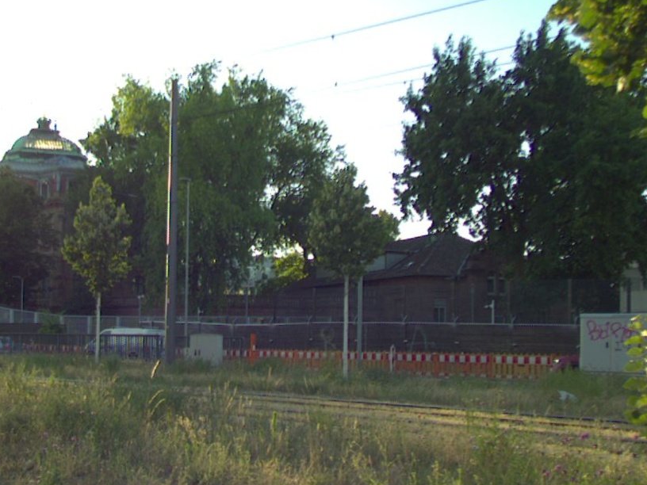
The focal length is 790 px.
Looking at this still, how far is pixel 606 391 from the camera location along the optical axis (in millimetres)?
17788

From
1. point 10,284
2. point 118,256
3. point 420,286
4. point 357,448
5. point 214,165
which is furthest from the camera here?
point 10,284

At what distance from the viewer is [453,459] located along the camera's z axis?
8.45 meters

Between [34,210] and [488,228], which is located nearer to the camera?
[488,228]

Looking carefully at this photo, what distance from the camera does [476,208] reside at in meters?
38.3

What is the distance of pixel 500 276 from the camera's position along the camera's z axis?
67.5 meters

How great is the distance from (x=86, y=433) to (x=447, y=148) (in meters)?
32.0

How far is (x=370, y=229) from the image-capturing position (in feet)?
74.4

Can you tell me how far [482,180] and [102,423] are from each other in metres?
31.8

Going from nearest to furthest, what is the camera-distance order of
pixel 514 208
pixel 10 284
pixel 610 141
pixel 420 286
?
pixel 610 141 → pixel 514 208 → pixel 420 286 → pixel 10 284

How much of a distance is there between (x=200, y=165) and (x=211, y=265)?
23.8 feet

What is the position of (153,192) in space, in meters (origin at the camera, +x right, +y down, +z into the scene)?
(-13.37, -3.93, 62.11)

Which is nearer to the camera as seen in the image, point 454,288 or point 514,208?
point 514,208

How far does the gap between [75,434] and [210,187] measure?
50196 mm

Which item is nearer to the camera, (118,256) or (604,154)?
(118,256)

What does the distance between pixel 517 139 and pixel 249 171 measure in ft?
83.5

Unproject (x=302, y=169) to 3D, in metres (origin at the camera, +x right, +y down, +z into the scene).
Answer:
(-2.22, -6.84, 79.81)

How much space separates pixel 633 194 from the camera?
37.5 meters

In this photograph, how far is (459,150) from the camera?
38318 millimetres

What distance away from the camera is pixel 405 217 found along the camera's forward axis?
4994 cm

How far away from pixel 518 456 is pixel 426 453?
1.05 metres

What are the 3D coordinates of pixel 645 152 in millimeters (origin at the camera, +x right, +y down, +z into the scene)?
(12856, -3461, 37137)

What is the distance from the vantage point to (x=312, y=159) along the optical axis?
78.9 m
